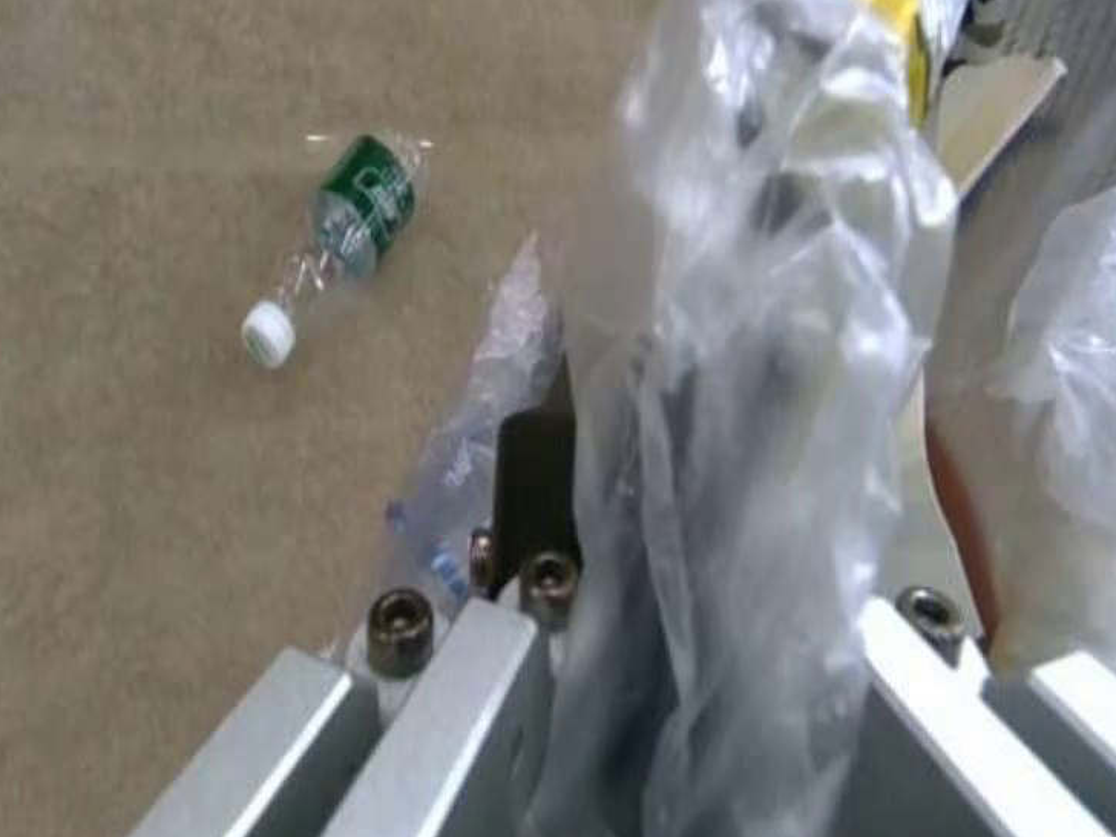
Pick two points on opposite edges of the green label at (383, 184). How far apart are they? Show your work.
Real span ≈ 4.6 cm
Edges: (355, 209), (404, 167)
Span in pixels = √((404 - 355)² + (209 - 167)²) = 65 px
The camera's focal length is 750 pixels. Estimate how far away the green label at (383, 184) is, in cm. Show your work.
Distance from the camera = focal length × real span / span in pixels = 750 × 4.6 / 65 = 53.1 cm
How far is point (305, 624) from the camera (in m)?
0.472
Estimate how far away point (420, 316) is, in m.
0.556
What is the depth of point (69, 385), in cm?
45.3
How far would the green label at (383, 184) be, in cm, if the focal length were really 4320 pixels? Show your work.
Distance from the camera = focal length × real span / span in pixels = 4320 × 4.6 / 65 = 305.7 cm
